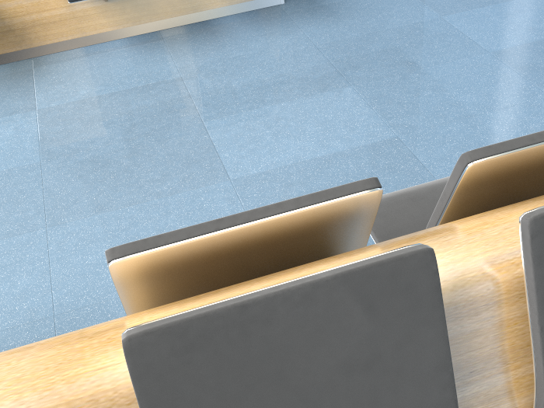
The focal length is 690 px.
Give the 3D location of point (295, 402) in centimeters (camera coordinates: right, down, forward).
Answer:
(4, 30, 106)

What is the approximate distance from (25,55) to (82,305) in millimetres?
2108

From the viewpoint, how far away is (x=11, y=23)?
382cm

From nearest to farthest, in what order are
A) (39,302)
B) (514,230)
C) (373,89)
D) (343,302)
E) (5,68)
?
1. (343,302)
2. (514,230)
3. (39,302)
4. (373,89)
5. (5,68)

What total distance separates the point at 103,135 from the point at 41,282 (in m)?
0.95

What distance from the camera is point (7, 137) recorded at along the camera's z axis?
10.5 ft

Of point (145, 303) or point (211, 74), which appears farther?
point (211, 74)

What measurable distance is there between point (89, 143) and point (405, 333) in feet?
7.62

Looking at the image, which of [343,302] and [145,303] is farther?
[145,303]

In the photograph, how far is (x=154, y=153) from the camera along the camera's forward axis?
2992 mm

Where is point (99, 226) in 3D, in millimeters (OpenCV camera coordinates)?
(-657, 86, 2625)

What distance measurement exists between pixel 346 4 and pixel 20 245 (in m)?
2.43

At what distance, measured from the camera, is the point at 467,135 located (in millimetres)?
2877

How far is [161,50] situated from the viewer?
3.80 m

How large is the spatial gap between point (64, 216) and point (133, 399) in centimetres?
175

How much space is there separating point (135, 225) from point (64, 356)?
153cm

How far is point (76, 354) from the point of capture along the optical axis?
109 centimetres

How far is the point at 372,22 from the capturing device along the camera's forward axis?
3.83m

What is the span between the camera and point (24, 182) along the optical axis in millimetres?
2910

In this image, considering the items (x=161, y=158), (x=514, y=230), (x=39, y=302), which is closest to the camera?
(x=514, y=230)

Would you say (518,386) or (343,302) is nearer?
(343,302)

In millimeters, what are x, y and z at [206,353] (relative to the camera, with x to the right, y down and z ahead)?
(-96, 218, 1006)

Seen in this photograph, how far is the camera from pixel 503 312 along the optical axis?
120cm
